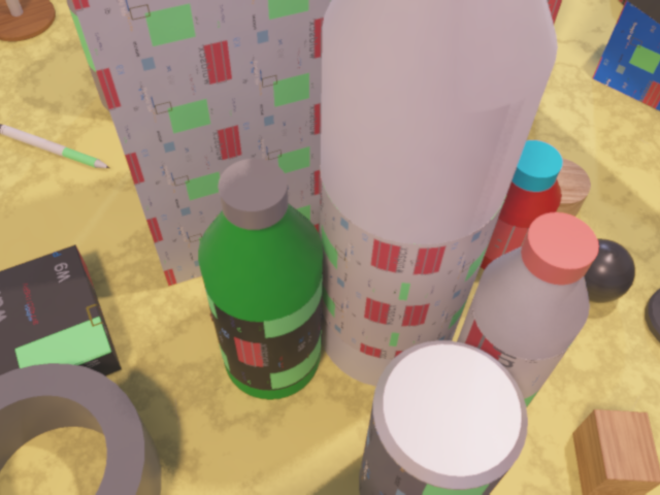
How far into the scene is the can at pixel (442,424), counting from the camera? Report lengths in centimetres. 28.1
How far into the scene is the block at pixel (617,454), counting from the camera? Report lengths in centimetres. 36.0
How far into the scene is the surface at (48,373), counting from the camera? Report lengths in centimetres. 37.0
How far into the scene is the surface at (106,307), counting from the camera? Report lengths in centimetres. 44.9
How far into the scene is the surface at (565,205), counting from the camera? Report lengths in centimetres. 47.9
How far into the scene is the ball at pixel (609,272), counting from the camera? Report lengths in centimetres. 42.6
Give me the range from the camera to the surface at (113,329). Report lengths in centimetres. 44.0
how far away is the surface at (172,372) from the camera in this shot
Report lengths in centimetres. 42.3
